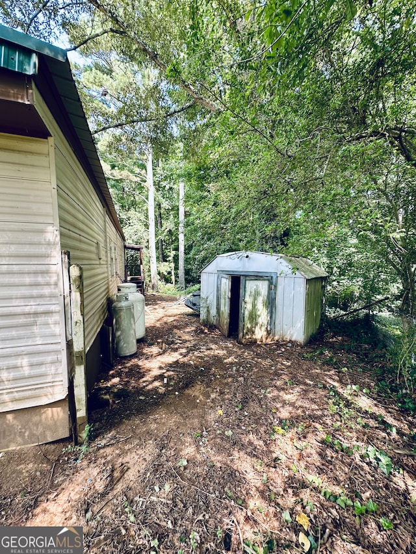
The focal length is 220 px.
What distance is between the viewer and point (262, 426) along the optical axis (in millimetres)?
2768

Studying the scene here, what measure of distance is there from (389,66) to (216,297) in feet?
19.4

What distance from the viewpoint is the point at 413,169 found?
3.48m

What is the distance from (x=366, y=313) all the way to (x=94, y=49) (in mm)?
10869

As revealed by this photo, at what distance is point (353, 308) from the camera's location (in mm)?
7867

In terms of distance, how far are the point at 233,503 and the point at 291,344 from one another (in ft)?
14.5

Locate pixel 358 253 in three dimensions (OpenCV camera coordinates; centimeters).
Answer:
(467, -73, 679)

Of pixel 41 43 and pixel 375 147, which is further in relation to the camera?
pixel 375 147

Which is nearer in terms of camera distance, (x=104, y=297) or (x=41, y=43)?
(x=41, y=43)

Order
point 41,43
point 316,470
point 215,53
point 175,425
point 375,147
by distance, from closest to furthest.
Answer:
point 41,43
point 316,470
point 175,425
point 375,147
point 215,53

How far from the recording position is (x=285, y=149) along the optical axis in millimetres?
3973

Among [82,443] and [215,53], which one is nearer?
[82,443]

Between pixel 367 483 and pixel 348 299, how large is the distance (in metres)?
6.83

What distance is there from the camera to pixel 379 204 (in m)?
4.10

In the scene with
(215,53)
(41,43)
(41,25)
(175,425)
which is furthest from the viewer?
(41,25)

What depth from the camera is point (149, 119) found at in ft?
19.7

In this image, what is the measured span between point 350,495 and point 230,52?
6.12 m

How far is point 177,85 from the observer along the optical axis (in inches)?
195

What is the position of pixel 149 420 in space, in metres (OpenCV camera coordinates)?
(-0.73, 1.81, 2.76)

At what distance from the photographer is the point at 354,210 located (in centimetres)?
374

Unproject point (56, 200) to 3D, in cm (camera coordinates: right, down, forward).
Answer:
(-148, -75, 214)

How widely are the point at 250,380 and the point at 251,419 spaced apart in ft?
3.51

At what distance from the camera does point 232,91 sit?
3.75 m
